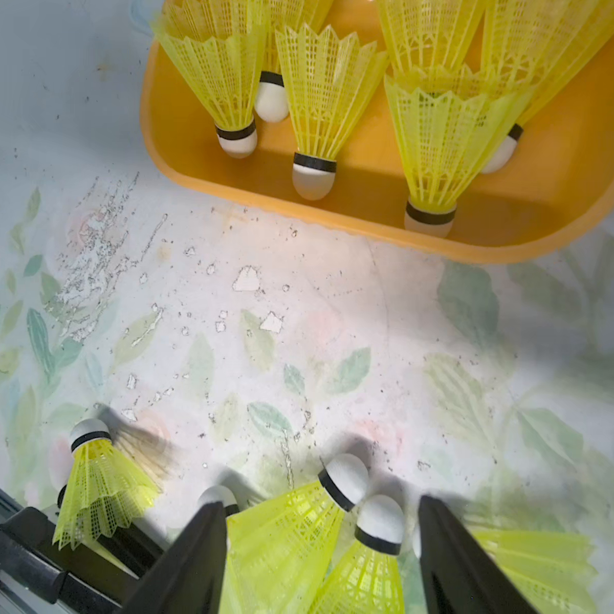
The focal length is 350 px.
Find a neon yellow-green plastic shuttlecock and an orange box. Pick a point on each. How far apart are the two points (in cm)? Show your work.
Neon yellow-green plastic shuttlecock: at (429, 28), depth: about 17.5 cm
Orange box: at (528, 207), depth: about 19.3 cm
Offset across the image: about 10.0 cm
Depth offset = 19.3 - 17.5 = 1.8 cm
Distance = sqrt(offset across the image^2 + depth offset^2) = sqrt(10.0^2 + 1.8^2) = 10.2 cm
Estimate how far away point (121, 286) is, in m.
0.290
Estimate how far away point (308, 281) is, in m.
0.236
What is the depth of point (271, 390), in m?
0.241
